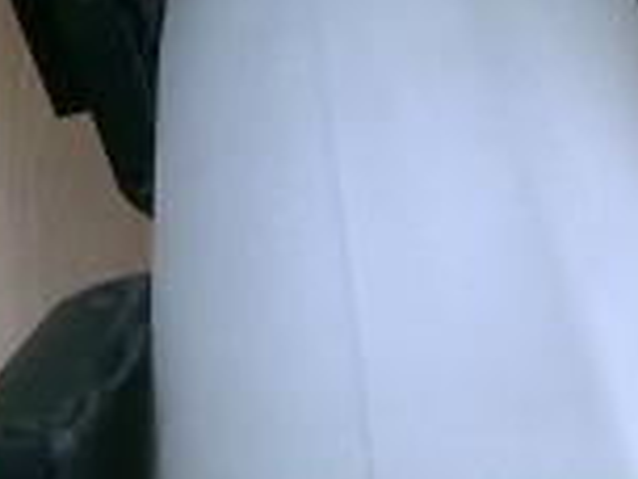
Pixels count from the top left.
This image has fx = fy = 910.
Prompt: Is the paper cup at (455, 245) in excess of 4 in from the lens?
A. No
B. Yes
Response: A

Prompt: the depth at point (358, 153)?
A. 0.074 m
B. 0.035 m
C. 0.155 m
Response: A

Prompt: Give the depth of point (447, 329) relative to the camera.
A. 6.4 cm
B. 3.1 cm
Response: A

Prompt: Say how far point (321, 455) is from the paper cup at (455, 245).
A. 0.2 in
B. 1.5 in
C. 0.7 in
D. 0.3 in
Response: C

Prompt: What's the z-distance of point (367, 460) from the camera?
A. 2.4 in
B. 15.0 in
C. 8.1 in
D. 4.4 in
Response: A

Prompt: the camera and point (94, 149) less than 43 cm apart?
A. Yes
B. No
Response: A

